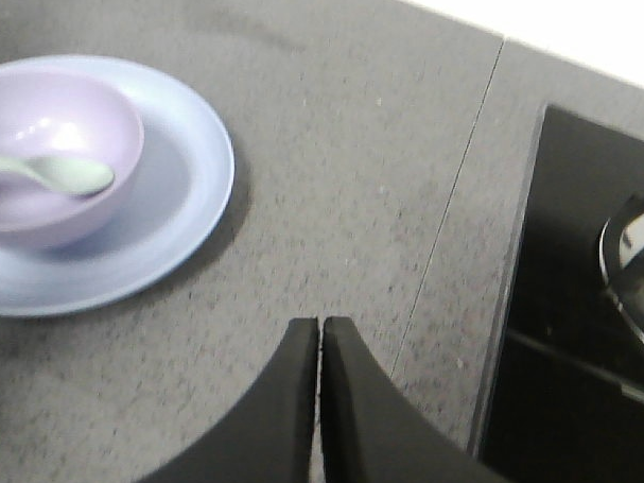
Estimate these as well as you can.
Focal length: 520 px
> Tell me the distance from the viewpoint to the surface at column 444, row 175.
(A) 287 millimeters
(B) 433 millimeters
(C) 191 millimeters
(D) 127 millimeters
B
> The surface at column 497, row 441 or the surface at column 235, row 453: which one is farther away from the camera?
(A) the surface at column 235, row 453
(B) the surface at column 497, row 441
B
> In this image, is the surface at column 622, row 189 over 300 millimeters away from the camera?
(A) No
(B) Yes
B
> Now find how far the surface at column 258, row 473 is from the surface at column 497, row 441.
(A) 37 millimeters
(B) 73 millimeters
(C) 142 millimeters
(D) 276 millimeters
D
